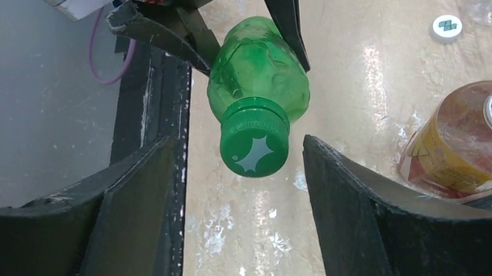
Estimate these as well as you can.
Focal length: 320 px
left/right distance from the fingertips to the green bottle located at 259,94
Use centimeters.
Right: 1.1 centimeters.
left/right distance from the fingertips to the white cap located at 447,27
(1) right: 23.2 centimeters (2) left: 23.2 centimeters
1
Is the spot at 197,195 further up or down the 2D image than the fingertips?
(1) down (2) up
1
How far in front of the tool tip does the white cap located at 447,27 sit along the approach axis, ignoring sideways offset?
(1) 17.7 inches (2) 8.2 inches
2
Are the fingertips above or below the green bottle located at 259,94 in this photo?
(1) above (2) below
2
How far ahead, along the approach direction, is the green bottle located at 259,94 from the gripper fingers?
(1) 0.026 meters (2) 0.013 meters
1
